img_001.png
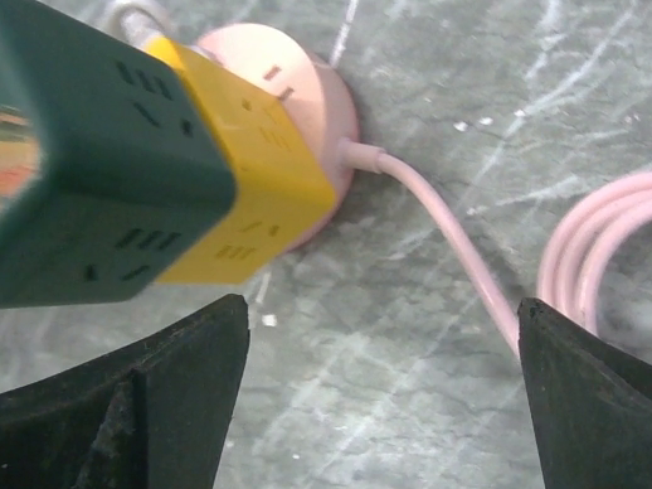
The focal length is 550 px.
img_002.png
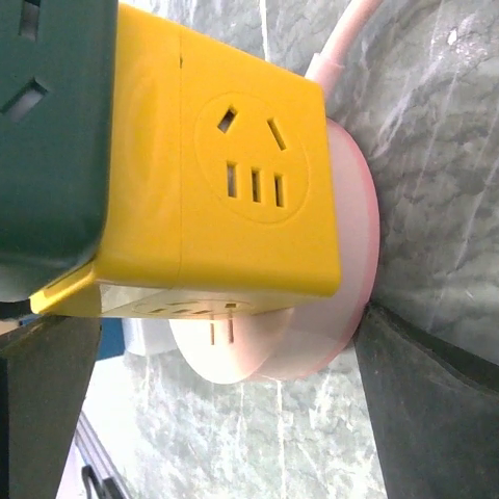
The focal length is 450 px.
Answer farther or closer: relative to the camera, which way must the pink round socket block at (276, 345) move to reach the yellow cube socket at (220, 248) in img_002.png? Closer
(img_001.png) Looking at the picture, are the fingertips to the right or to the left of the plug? Right
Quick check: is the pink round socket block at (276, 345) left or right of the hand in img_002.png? Right
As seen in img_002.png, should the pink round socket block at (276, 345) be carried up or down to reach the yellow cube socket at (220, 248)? Up
